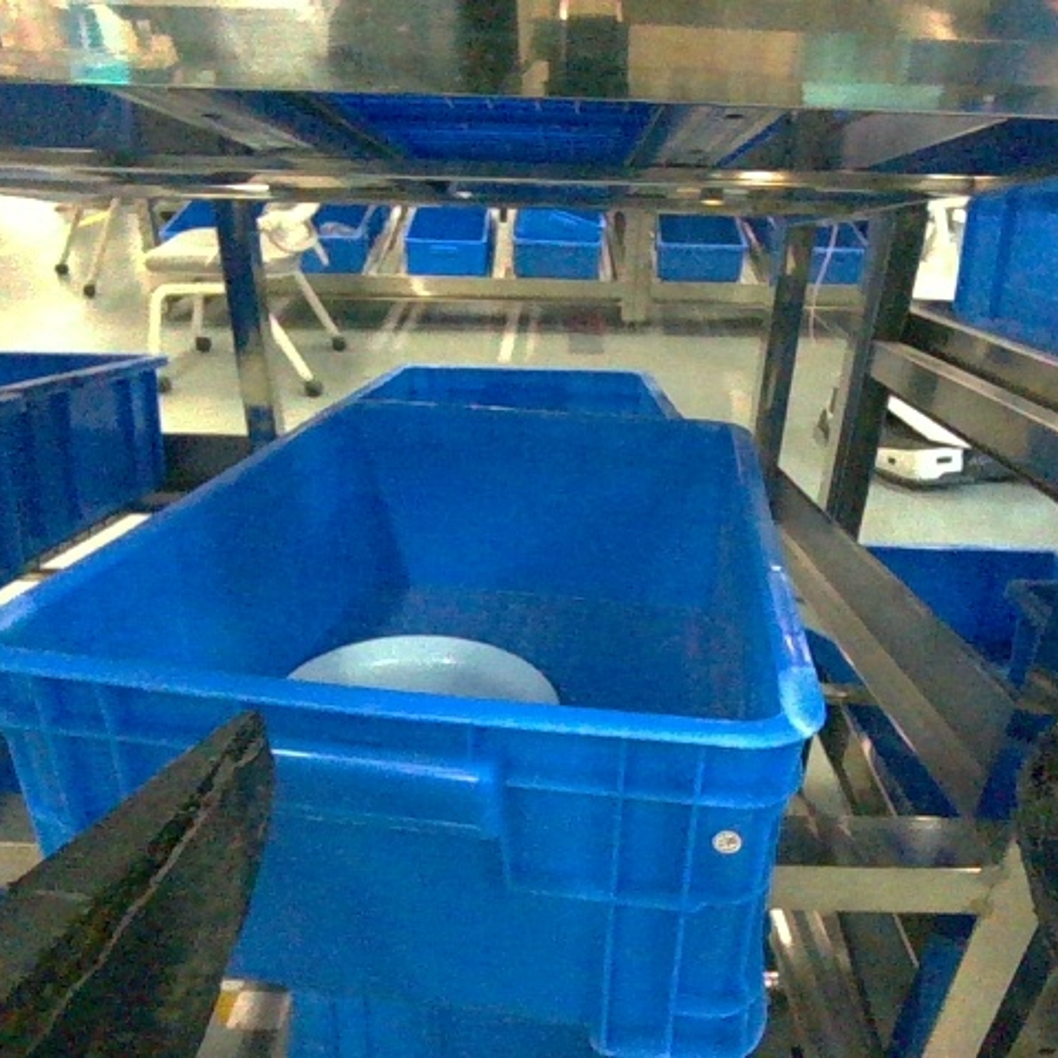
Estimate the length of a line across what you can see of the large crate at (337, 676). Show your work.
True size ≈ 31.4 cm
Opposite edges: (0, 612), (801, 765)
Size in pixels = √((801 - 0)² + (765 - 612)²) = 815 px
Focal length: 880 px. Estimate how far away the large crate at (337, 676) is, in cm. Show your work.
Depth = focal length · true size / size in pixels = 880 · 31.4 / 815 = 33.9 cm
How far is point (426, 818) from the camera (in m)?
0.305
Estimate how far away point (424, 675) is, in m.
0.628
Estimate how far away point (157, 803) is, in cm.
8.0
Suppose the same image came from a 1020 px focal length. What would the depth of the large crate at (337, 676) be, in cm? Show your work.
Depth = focal length · true size / size in pixels = 1020 · 31.4 / 815 = 39.3 cm
